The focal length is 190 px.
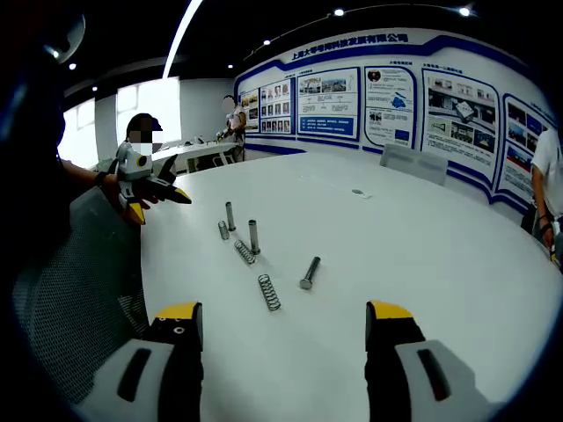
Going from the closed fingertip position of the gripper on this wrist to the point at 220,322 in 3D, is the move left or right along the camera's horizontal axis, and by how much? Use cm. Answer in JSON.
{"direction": "left", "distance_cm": 7.9}

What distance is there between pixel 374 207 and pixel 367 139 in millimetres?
1993

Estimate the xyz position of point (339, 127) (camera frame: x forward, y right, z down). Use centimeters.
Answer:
(225.0, 75.2, -122.2)

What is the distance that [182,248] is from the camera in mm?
303

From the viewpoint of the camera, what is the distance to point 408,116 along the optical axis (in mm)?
1478

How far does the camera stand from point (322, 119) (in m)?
2.40

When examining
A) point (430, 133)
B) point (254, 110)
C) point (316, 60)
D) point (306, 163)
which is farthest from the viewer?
point (254, 110)

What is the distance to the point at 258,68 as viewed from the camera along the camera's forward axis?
2.96m

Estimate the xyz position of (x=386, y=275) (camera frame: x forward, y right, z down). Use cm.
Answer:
(24.2, 15.4, 8.8)

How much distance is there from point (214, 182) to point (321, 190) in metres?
0.40

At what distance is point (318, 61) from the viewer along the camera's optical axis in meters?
1.99

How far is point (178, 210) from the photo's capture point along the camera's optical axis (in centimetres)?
44.5

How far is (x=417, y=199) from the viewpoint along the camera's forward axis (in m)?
0.53

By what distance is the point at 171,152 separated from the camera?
2.10 m

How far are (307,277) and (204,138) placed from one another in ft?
15.48

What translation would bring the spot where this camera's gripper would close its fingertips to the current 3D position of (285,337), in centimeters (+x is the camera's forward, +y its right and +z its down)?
(4.4, -0.3, 6.6)

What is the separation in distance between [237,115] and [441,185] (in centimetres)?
258.0

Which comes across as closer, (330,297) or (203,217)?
(330,297)

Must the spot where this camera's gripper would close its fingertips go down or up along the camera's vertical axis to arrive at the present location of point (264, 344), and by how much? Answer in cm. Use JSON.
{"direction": "down", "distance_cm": 7.0}

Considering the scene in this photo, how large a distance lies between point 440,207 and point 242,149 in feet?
8.62

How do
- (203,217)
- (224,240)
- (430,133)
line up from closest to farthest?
(224,240) → (203,217) → (430,133)

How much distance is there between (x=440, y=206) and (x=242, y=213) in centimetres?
64.5

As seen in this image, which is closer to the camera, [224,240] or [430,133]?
[224,240]

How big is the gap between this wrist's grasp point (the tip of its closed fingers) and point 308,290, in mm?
112

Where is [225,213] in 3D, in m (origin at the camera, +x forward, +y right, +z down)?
(0.427, -0.141, -0.010)

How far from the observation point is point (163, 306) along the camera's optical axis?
188 mm

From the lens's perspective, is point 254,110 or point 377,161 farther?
point 254,110
